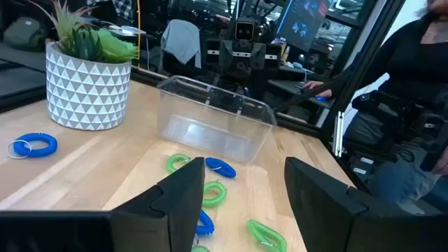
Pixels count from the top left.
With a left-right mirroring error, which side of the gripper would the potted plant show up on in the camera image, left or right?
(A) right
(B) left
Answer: (A) right
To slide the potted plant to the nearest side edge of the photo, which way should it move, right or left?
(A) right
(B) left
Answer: (B) left
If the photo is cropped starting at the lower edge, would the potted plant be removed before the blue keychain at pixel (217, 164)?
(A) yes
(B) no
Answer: (B) no
